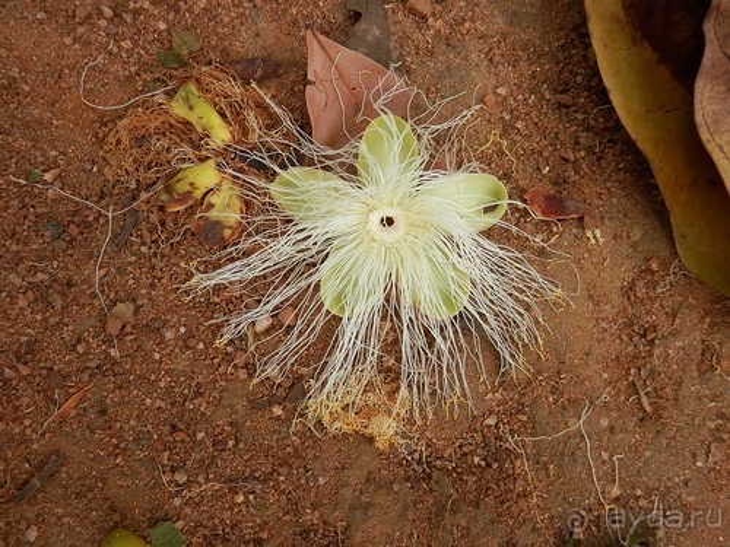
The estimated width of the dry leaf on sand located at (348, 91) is 34 millimeters.
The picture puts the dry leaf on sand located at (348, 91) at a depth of 388 millimeters.
